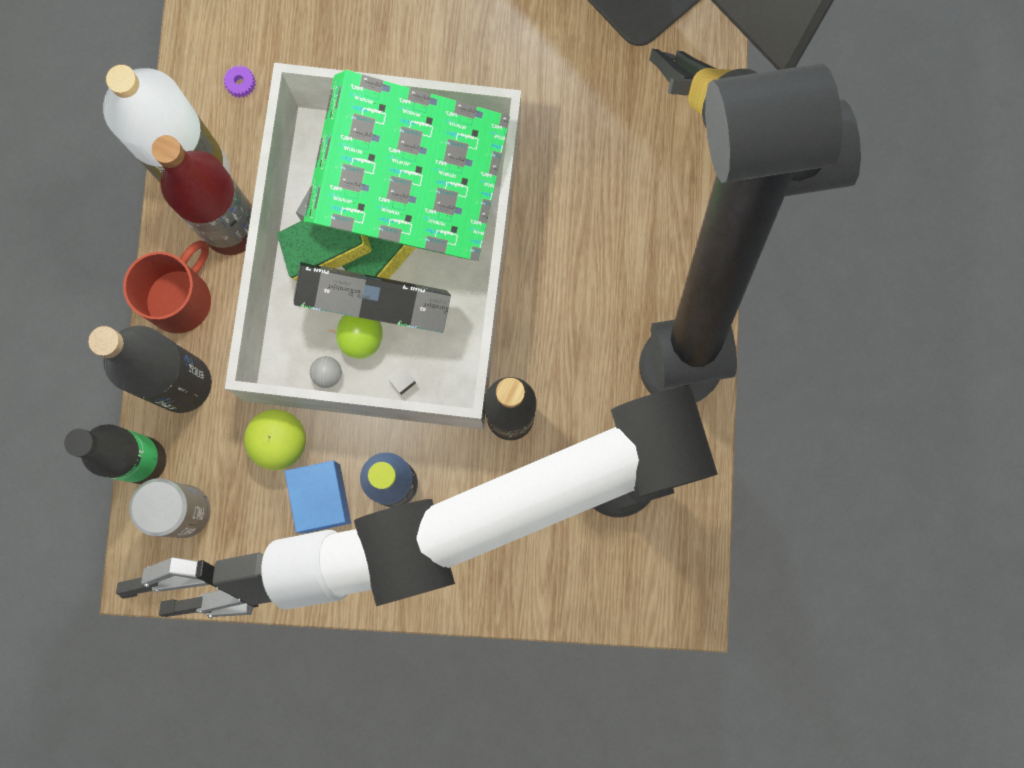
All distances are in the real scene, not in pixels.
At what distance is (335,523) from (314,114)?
21.05 inches

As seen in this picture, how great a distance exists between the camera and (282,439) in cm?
147.7

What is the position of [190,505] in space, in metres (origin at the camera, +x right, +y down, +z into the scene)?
(-0.373, 0.141, 1.431)

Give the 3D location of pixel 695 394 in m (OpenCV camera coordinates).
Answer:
(0.226, 0.013, 1.517)

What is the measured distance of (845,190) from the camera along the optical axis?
7.793 feet

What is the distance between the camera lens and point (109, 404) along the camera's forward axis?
2.32 m

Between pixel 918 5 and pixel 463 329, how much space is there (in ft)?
4.59

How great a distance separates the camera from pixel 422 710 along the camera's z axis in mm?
2236

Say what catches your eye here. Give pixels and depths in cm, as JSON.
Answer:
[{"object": "bottle", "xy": [117, 453], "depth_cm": 137.9}, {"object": "ball", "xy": [325, 372], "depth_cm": 151.4}]

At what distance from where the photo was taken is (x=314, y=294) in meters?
1.44

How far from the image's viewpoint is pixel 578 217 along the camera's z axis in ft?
5.20

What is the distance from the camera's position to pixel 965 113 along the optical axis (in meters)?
2.40

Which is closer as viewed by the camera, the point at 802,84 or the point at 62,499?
the point at 802,84

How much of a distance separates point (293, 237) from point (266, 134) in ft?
0.41

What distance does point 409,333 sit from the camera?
1.56 metres

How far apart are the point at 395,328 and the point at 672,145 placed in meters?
0.43

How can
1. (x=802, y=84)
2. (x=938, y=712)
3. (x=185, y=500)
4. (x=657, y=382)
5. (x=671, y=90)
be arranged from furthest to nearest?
(x=938, y=712) > (x=657, y=382) > (x=185, y=500) > (x=671, y=90) > (x=802, y=84)
